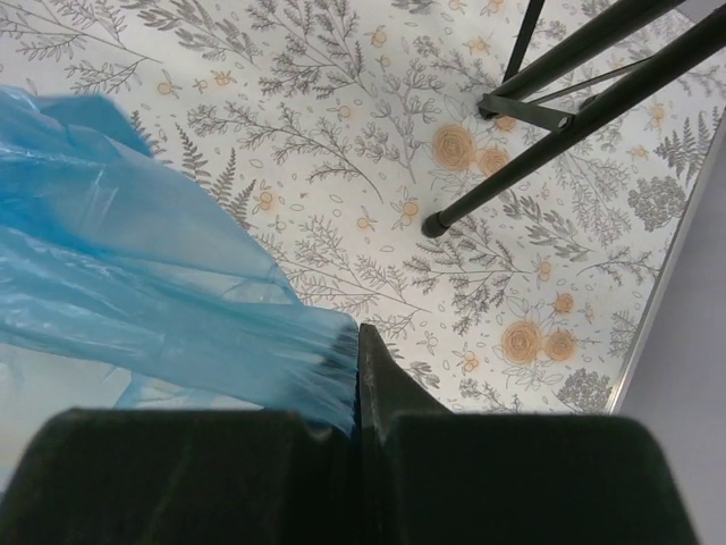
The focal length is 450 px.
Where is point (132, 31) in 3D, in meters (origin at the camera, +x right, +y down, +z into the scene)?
(-0.166, -0.177, 0.317)

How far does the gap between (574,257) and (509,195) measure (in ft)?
0.283

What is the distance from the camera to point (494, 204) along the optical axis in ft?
1.273

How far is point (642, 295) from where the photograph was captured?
0.428 metres

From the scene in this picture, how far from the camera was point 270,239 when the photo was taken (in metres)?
0.345

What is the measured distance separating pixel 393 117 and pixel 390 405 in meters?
0.323

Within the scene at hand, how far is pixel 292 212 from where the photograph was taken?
34.8 cm

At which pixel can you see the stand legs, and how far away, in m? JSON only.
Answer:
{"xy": [607, 105], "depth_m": 0.205}

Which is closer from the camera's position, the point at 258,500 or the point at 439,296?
the point at 258,500

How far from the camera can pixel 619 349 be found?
0.424m

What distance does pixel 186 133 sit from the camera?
328 mm

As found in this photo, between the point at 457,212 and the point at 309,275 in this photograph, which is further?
the point at 309,275

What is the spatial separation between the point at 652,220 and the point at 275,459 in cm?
49.4

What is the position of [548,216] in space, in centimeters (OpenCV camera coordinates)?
(16.7, -5.5, 40.1)

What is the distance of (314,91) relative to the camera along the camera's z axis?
13.73 inches

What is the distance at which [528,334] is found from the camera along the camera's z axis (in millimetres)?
400

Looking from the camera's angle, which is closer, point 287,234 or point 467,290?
point 287,234

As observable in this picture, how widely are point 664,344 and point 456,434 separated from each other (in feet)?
1.663
